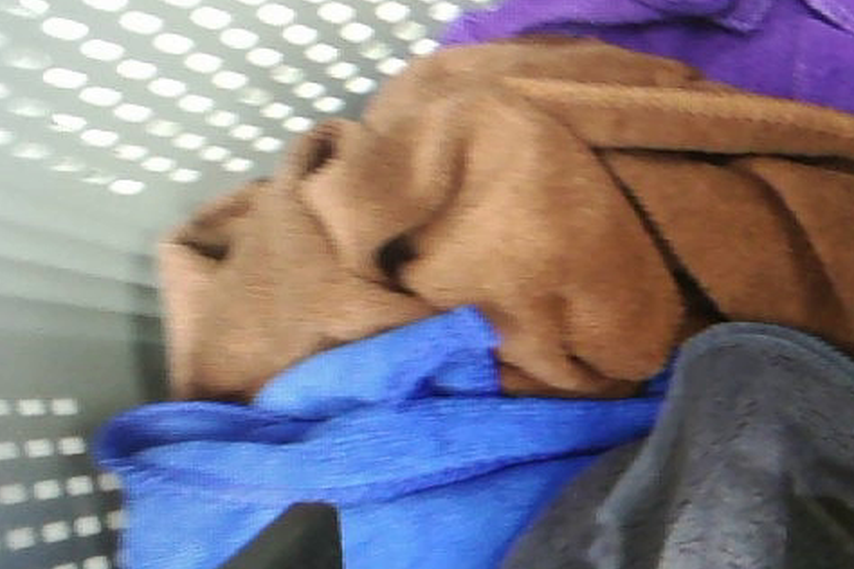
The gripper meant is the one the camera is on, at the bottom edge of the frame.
In its own frame, the gripper should go toward the brown cloth located at (x=581, y=227) by 6mm to the right and 27mm up.
To be in line with the purple cloth located at (x=797, y=29), the fingertips should slide 62mm to the right.
From the fingertips, the distance to the blue cloth located at (x=348, y=460) comes to 84mm.
Lining my fingers up with the towel located at (x=761, y=460) takes a sideways move of 47mm to the right.
Looking through the wrist camera, the vertical separation between the gripper's forward line and the purple cloth located at (x=797, y=29) is 63mm up.
Counting only the direction the gripper points, the purple cloth located at (x=797, y=29) is ahead of the jaw tips by 136mm.
The approach-axis offset between the TCP and the brown cloth located at (x=581, y=227) is 78mm.
